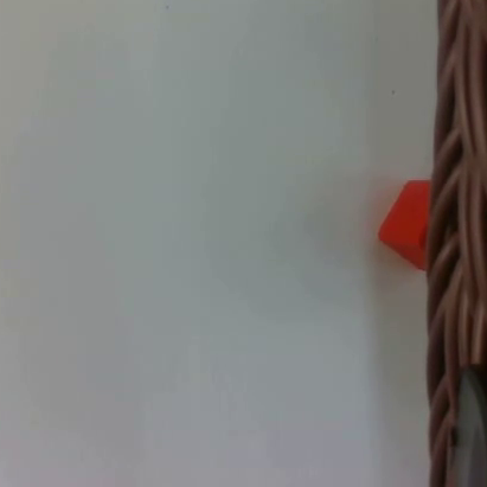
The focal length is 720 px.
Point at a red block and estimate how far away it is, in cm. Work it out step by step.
Pixel: (404, 226)
Opposite edges: (401, 255), (406, 182)
Span in pixels = sqrt((406 - 401)**2 + (255 - 182)**2) = 73 px
True span ~ 3.2 cm
Distance from the camera = focal length * true span / span in pixels = 720 * 3.2 / 73 = 31.6 cm
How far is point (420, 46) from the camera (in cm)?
32.5
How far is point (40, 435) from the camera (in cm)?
26.7
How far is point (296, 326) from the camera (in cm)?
30.5
